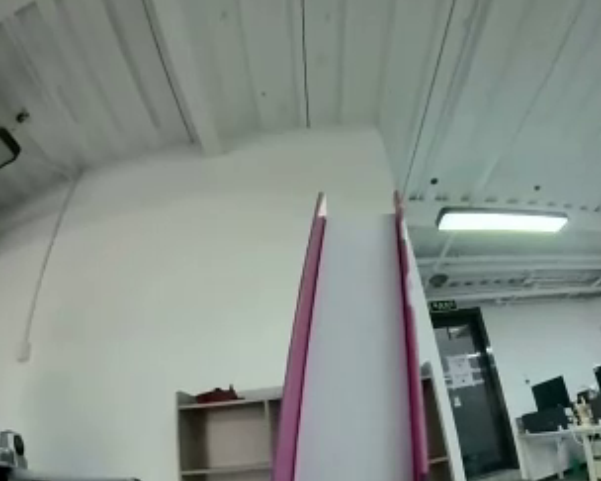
Give me the range from the camera to the spot at (428, 99). Reply in plain English.

About 5.9 feet.

So which is further, the spot at (224, 323) or the spot at (582, 363)? Reply in plain English.

Farther: the spot at (582, 363)

Tell me which of the spot at (206, 284) and the spot at (584, 329) sits nearer to the lens. Reply in plain English.

the spot at (206, 284)

Please tell me the depth of the spot at (287, 256) as seen from the camera. Reply in plain English.

Somewhere near 4.5 feet.

Please report the distance between the lens and the spot at (560, 319). Reply in plain English.

Roughly 12.0 feet from the viewpoint.

Distance, the spot at (206, 284) to the spot at (582, 363)? Reply in plain English.

Best guess: 17.6 feet.

